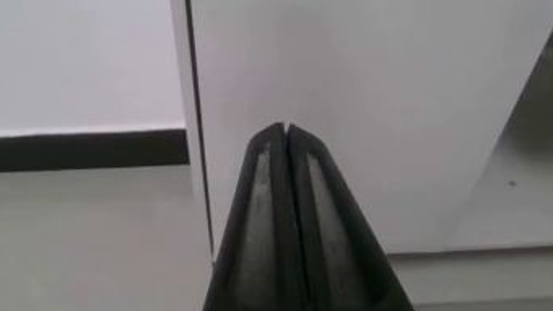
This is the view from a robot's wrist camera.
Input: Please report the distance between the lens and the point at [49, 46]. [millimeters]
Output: That's 579 millimeters.
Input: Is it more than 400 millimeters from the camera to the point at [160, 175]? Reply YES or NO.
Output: YES.
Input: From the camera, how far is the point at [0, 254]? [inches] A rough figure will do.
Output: 24 inches.
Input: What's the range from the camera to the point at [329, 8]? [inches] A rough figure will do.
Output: 12 inches from the camera.
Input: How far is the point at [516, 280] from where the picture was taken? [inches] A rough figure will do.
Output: Looks like 25 inches.
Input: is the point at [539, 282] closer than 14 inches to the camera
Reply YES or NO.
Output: NO.
